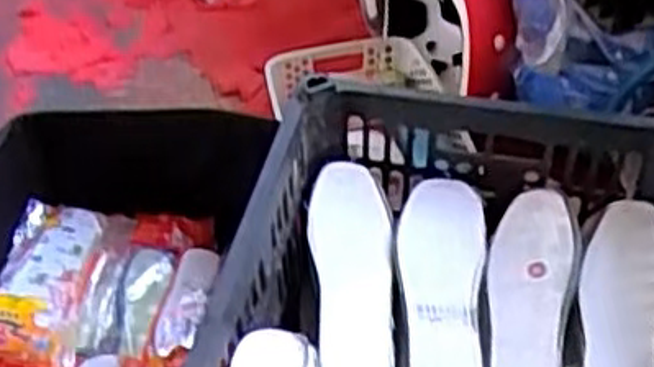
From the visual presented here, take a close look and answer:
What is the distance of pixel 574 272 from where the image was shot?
0.857m

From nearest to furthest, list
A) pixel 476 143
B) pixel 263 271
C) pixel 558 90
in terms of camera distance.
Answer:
pixel 263 271
pixel 476 143
pixel 558 90

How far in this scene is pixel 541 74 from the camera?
107.4cm

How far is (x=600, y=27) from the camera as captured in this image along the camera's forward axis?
3.038ft

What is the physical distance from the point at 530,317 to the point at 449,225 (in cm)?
10.4

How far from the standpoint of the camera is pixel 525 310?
832 millimetres

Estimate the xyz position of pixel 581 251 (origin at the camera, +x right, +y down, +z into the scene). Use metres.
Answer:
(0.216, 0.058, 0.878)

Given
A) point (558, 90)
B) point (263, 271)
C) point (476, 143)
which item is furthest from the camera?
point (558, 90)

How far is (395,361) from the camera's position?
799 mm

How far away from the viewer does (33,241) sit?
1073 millimetres

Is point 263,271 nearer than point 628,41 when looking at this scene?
Yes

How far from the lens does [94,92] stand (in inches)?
55.40

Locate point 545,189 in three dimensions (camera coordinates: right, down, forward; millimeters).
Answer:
(189, 5, 893)

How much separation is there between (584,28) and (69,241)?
584 mm

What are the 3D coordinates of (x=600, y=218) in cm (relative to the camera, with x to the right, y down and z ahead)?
(23.7, 3.1, 89.5)

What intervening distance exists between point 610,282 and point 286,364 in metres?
0.294

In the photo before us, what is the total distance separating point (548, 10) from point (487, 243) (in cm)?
30.2

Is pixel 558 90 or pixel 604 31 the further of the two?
pixel 558 90

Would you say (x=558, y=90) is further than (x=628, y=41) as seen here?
Yes

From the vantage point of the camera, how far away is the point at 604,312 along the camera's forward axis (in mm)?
843

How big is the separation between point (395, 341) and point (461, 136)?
19.2 centimetres

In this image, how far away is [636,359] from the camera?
0.787m

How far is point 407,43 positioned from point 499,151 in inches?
16.41
